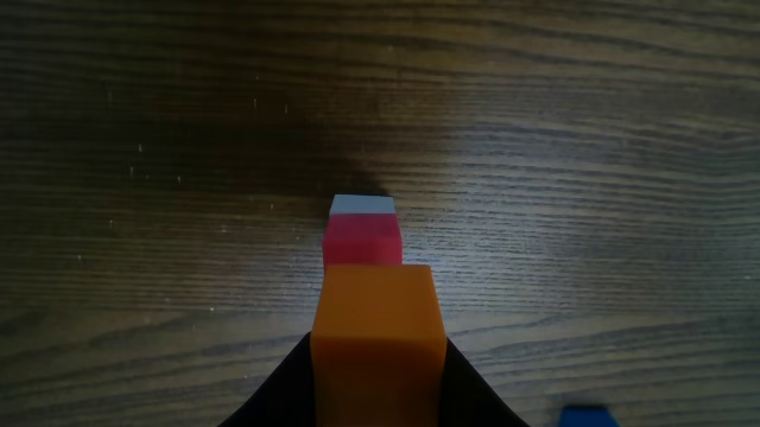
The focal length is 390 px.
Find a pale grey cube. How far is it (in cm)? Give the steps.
Location: (363, 204)
Edge pixels: (331, 205), (393, 203)
Size in the image = sqrt((393 - 331)**2 + (205 - 203)**2) = 62 px
Actual size ~ 2.6 cm
Depth = focal length * actual size / size in the image = 390 * 2.6 / 62 = 16.4 cm
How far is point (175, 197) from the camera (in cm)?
17.0
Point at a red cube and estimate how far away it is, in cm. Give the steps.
Location: (363, 243)
Edge pixels: (323, 240), (401, 240)
Size in the image = 401 - 323 = 78 px
Actual size ~ 2.5 cm
Depth = focal length * actual size / size in the image = 390 * 2.5 / 78 = 12.5 cm
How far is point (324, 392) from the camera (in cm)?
7.9
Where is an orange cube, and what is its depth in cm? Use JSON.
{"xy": [377, 338], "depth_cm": 7.6}
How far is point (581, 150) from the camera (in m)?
0.17
